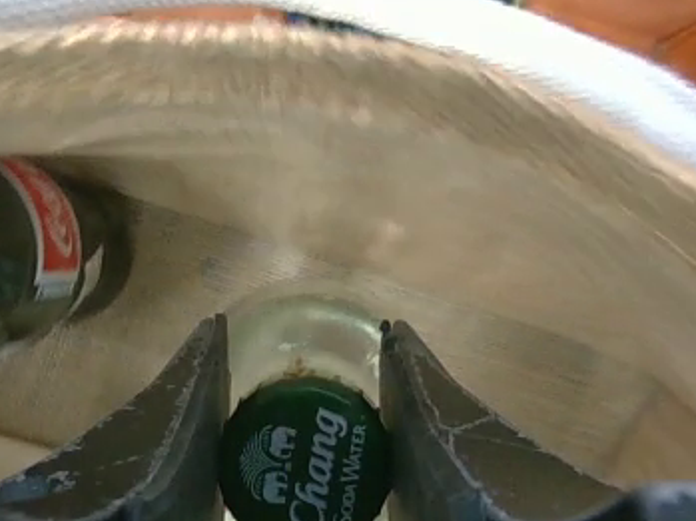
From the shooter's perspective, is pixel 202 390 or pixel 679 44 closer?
pixel 202 390

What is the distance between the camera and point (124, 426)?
0.305 feet

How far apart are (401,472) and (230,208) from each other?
0.243 metres

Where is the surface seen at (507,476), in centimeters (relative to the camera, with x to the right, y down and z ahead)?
(1.6, 2.2, 8.0)

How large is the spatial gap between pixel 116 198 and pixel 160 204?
1.8 cm

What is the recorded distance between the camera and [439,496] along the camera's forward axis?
72 millimetres

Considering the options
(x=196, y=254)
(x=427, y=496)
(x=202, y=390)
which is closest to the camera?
(x=427, y=496)

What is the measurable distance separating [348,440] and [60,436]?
0.234 m

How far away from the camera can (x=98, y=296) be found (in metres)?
0.310

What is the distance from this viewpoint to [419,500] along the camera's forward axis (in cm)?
7.0

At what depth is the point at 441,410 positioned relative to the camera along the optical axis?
10.0 cm

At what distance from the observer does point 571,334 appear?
1.122ft

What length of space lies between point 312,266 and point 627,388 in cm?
14.7

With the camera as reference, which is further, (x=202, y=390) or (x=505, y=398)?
(x=505, y=398)

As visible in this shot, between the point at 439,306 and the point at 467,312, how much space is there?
0.013 m

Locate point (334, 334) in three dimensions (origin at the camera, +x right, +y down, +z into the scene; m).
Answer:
(-0.003, 0.013, 0.141)

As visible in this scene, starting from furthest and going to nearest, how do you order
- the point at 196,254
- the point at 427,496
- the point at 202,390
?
the point at 196,254
the point at 202,390
the point at 427,496

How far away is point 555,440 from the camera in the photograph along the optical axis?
0.344 metres

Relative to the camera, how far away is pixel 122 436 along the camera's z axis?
0.294 ft

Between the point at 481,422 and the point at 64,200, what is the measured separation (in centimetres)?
15.0

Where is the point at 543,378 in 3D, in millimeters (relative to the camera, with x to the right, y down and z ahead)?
(86, 52, 346)

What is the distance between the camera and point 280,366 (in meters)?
0.127
